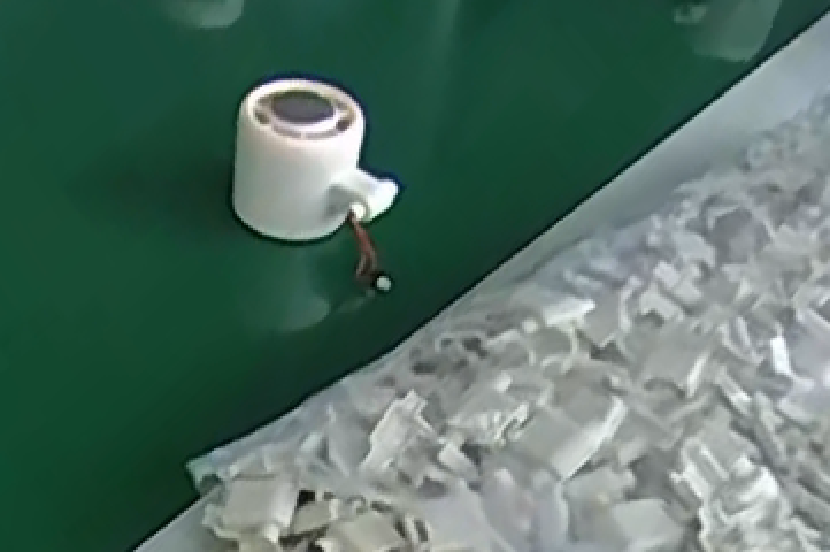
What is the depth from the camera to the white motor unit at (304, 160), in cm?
60.9
